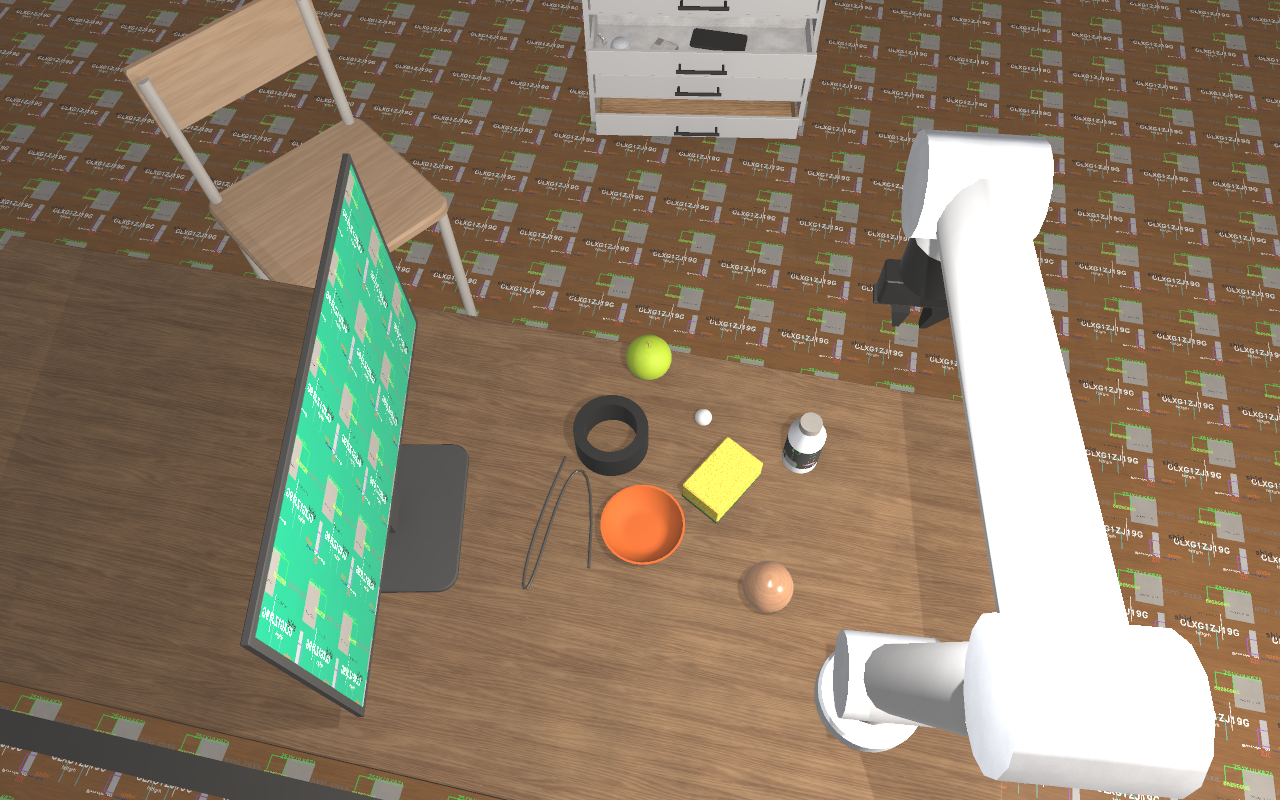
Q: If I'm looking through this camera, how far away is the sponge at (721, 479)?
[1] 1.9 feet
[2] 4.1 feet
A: 2
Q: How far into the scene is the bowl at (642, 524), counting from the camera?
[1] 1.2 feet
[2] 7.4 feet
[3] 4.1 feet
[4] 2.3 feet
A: 3
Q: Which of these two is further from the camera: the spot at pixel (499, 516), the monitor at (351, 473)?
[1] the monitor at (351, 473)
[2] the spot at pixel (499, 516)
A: 2
